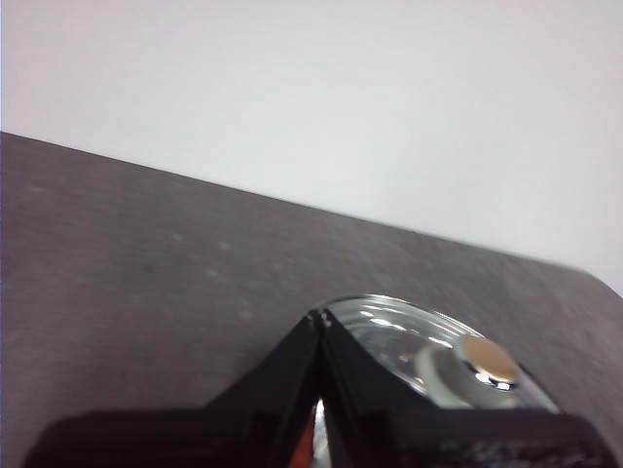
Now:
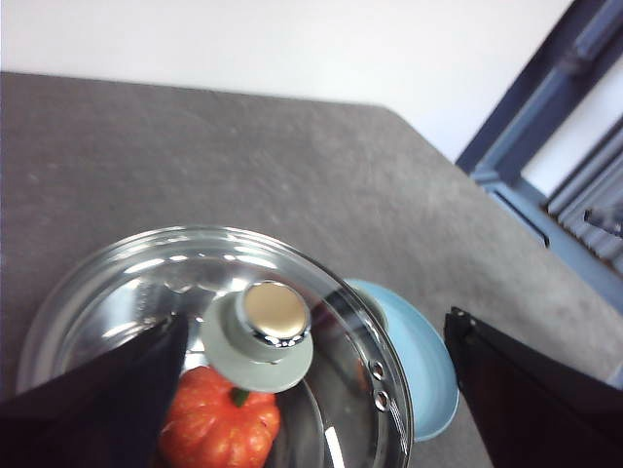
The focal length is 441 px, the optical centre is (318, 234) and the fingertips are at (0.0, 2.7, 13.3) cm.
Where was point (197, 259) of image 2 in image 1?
[411, 334]
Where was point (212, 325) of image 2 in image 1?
[427, 366]
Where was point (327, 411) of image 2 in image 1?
out of view
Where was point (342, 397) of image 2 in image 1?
out of view
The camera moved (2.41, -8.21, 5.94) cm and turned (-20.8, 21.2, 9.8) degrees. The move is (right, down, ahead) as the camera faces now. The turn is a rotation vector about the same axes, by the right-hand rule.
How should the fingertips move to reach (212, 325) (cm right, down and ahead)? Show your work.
In image 1: (427, 366)
Lens distortion: small
With the camera's turn undone = (427, 366) rotated by (20.8, -21.2, -9.8) degrees = (266, 195)
Shift in y = 195 - 325 = -130 px
Pixels from centre = 195 - 234 = -39 px
Depth = (focal length * move down - pixels from centre * move ahead) / shift = (441 * (-8.21) - (-39) * 5.94) / (-130) = (-3620.61 - (-231.66)) / (-130) = -3388.95 / (-130) = 26.1 cm
Right of the camera = (x - centre x) * depth / focal length = (212 - 318) * 26.1 / 441 = -6.3 cm
Down from the camera = (y - centre y) * depth / focal length = (325 - 234) * 26.1 / 441 = 5.4 cm
From the fingertips = (right, down, depth) - fingertips = (-6.3, 5.4, 26.1) - (0.0, 2.7, 13.3) = (-6.3, 2.7, 12.8) cm
Is that point where the fingertips would close? no
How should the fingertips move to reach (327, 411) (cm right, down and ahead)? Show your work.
In image 1: out of view, so can't triangulate
Depth: about 36.1 cm
Right of the camera = (x - centre x) * depth / focal length = (327 - 318) * 36.1 / 441 = 0.7 cm
Down from the camera = (y - centre y) * depth / focal length = (411 - 234) * 36.1 / 441 = 14.5 cm
From the fingertips = (right, down, depth) - fingertips = (0.7, 14.5, 36.1) - (0.0, 2.7, 13.3) = (0.7, 11.8, 22.8) cm
Is that point where the fingertips would close? no
